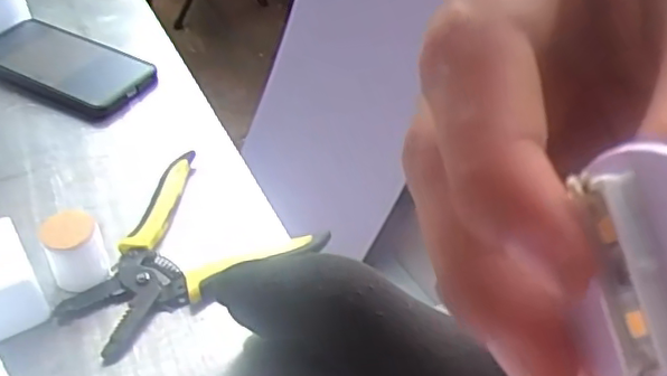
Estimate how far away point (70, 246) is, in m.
0.415
